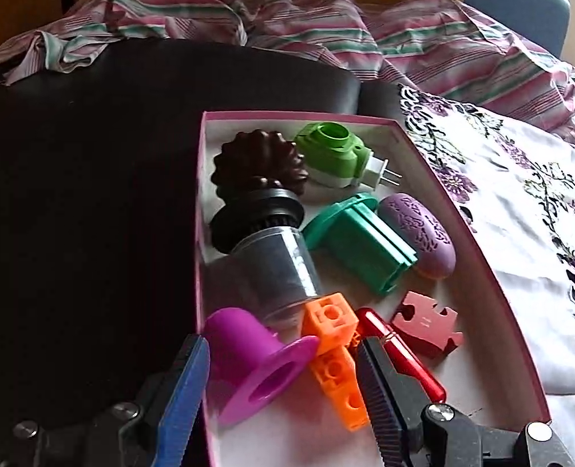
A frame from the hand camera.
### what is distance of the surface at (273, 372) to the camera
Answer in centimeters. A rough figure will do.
15 centimeters

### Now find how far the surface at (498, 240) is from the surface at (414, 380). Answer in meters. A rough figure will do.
0.26 meters

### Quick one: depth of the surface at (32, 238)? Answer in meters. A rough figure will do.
0.22 meters

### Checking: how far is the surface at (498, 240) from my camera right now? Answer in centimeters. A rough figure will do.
29 centimeters

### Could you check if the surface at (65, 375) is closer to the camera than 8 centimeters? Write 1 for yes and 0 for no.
0

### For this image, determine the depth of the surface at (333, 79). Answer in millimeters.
468 millimeters

